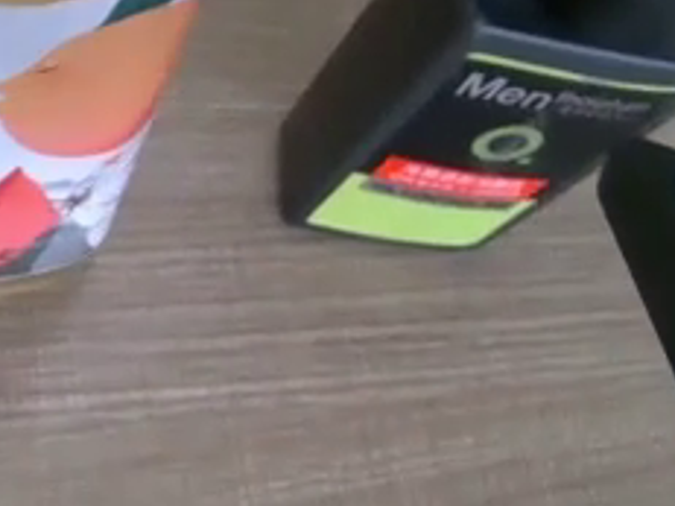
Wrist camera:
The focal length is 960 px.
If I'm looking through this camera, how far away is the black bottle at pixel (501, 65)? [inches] Around 8 in.
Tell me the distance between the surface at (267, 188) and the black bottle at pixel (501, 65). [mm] Just about 97 mm.
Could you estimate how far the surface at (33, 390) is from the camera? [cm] 23 cm, roughly.
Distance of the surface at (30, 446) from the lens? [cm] Close to 23 cm.
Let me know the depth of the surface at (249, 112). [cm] Around 29 cm.
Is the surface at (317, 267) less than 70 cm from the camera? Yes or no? yes
